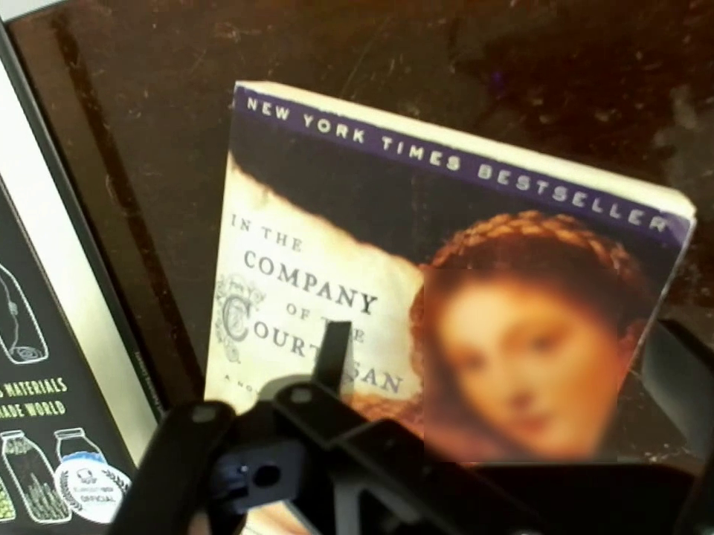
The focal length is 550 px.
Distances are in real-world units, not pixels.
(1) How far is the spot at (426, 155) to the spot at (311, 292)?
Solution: 5.9 cm
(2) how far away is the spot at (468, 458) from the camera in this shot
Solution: 17.8 cm
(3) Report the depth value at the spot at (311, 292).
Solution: 18.1 cm
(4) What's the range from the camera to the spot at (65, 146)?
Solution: 22.6 cm
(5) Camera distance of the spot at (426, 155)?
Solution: 15.4 cm
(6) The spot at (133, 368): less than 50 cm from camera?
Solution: yep
